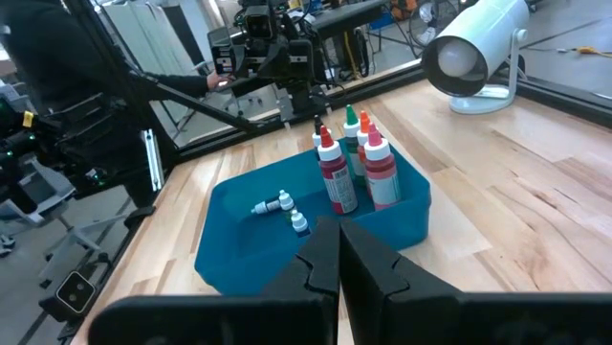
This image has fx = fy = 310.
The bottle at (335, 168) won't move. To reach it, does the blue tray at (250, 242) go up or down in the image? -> up
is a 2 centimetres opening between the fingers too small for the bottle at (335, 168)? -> Yes.
